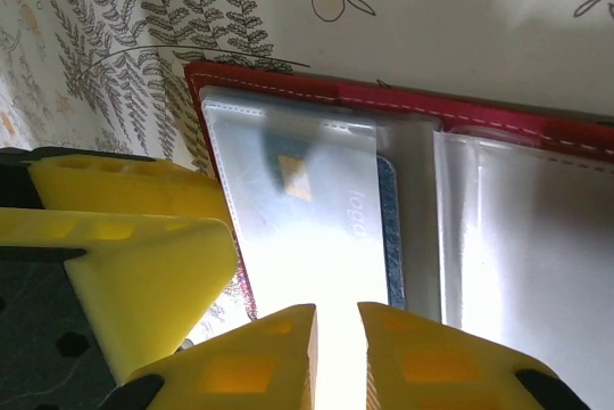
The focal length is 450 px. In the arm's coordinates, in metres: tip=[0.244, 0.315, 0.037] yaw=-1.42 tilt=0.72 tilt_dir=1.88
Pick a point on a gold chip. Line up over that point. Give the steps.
Gold chip: at (295, 177)
Where the gripper would land: (381, 280)
Gap right in the picture ≈ -0.023 m
Gap up in the picture ≈ 0.020 m
Picture right, in the arm's axes = (cos(yaw), sin(yaw)) = (cos(-1.42), sin(-1.42)) = (0.150, -0.989)
Picture up, in the arm's axes = (-sin(yaw), cos(yaw)) = (0.989, 0.150)
Move = gap right × picture right + gap up × picture up = -0.023 × (0.150, -0.989) + 0.020 × (0.989, 0.150) = (0.016, 0.026) m
Target = tip + move = (0.244, 0.315) + (0.016, 0.026) = (0.260, 0.341) m
Length of the move = √(0.016² + 0.026²) = 0.031 m
Lined up already (within 0.02 m)? 0.031 ≥ 0.02, so no
